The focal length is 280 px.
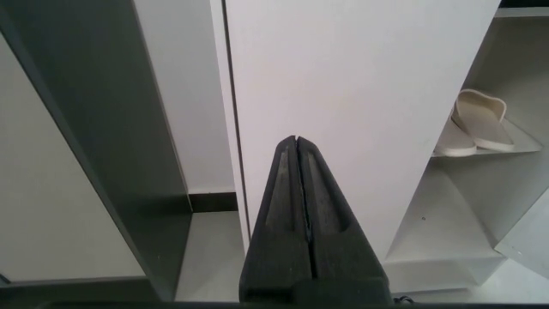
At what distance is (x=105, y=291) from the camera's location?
0.525m

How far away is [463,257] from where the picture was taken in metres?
0.522

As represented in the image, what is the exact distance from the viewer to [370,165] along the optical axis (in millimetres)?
361

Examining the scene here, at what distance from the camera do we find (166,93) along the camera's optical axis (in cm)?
56.4

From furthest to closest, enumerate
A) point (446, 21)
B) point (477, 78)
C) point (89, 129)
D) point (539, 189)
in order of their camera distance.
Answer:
1. point (477, 78)
2. point (539, 189)
3. point (89, 129)
4. point (446, 21)

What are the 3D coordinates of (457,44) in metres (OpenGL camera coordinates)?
(0.179, 0.112, -0.268)

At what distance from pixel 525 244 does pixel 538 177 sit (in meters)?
0.126

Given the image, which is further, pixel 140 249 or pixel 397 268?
pixel 397 268

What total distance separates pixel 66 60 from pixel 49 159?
116 millimetres

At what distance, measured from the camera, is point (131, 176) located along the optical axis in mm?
440

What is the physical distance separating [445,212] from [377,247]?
22.0 cm

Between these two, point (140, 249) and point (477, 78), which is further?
point (477, 78)

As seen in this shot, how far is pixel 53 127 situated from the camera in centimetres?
30.0

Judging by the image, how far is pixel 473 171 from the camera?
0.587 meters

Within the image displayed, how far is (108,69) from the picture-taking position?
0.382 m

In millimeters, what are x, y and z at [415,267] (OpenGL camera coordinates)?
(310, -234, -604)

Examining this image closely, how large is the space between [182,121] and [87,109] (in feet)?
0.900

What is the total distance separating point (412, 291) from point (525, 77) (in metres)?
0.456

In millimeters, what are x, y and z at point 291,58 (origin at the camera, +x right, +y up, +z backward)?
(18, 97, -268)

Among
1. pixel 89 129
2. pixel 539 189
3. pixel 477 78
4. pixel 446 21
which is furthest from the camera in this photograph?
pixel 477 78

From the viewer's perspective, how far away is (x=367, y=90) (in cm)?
29.3

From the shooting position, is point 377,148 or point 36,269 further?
point 36,269

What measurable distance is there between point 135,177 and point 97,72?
17.1 centimetres
